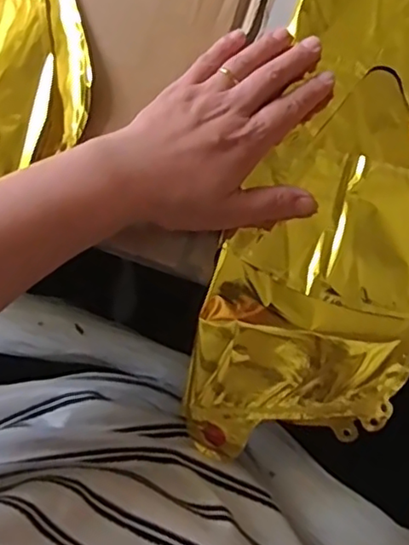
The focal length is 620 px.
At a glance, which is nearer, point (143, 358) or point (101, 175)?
point (101, 175)

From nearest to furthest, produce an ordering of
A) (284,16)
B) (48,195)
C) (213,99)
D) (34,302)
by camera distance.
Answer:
(48,195), (213,99), (284,16), (34,302)

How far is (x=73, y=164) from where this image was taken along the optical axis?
1.100 feet

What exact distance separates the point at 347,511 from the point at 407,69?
1.017 ft

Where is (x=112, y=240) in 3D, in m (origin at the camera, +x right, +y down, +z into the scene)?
(-0.056, -0.021, 0.386)

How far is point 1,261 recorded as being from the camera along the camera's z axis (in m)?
0.334

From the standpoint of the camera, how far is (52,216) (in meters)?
0.336

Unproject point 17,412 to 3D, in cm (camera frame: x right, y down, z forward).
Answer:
(-13.2, 9.5, 47.1)

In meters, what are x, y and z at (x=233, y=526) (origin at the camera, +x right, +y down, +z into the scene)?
(0.019, 0.150, 0.407)

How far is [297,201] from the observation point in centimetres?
37.7

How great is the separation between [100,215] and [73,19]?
15.5cm

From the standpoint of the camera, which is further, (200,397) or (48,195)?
(200,397)

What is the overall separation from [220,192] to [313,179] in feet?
0.227

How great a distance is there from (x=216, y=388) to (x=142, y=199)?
135 millimetres

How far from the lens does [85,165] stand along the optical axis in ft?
1.104

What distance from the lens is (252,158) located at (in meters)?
0.368

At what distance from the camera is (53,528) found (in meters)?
0.351

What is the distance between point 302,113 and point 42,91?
0.169m

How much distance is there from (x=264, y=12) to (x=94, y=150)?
16.8 centimetres

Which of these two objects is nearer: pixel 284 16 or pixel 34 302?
pixel 284 16

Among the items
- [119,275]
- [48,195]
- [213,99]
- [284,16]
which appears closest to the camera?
[48,195]

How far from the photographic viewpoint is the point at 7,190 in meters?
0.329

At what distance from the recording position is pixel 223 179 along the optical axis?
36.1 cm
